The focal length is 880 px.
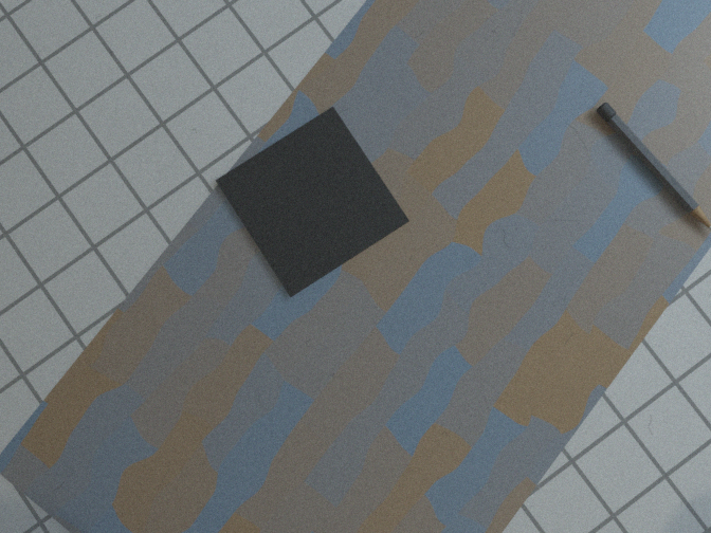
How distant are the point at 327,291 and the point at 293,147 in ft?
0.258

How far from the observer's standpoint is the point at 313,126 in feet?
1.535

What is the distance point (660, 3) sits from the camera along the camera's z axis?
47.7 cm

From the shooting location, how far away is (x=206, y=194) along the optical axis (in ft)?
1.529

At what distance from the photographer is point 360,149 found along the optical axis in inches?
18.35

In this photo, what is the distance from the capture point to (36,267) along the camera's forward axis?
462 millimetres

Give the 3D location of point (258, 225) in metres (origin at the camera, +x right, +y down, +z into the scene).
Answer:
(-0.051, -0.021, 0.461)

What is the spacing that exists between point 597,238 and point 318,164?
0.151 metres

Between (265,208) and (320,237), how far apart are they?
0.033 m

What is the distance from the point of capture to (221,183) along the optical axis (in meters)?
0.464

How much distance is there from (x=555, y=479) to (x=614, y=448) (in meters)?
0.034

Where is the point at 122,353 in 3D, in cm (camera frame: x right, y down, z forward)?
(-12.1, 4.5, 45.5)

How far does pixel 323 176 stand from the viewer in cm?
46.4

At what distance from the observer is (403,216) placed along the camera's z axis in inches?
18.16

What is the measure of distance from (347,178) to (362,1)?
99 mm

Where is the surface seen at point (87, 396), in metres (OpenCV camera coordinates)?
(-0.138, 0.067, 0.452)

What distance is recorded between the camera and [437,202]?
46.4 centimetres

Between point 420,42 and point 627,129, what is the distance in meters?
0.119
